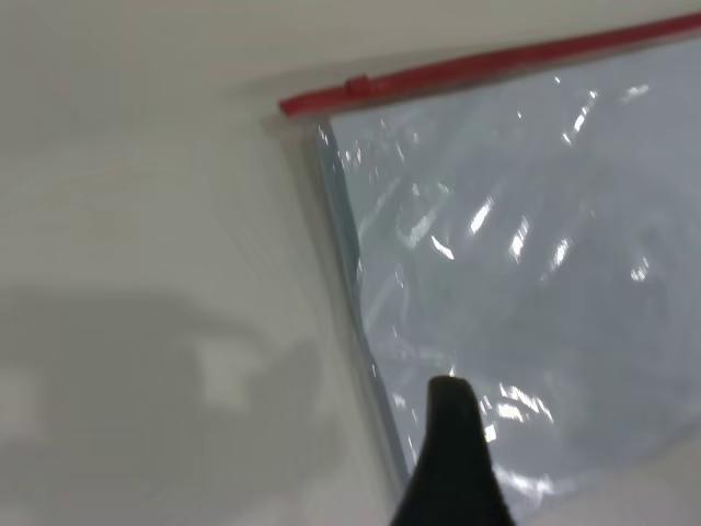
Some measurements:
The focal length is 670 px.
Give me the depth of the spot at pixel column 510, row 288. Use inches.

14.2

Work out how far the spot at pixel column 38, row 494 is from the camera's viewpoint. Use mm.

282

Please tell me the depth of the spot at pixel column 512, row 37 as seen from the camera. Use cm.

37.5

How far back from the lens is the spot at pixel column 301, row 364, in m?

0.324

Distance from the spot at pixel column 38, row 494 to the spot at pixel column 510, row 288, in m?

0.243

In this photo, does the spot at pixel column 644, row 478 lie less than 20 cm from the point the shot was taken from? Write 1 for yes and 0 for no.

0

